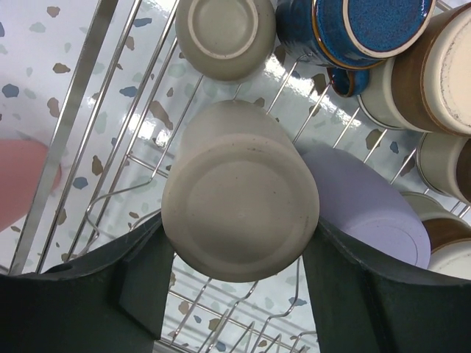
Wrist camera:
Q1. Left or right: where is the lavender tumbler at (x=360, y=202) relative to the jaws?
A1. right

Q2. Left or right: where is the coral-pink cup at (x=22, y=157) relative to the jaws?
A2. left

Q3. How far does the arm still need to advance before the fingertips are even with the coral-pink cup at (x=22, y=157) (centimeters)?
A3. 8.0cm

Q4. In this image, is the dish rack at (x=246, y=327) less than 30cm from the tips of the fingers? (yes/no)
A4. yes

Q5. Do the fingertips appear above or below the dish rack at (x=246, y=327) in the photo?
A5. above

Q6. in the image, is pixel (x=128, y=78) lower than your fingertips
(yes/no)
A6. no

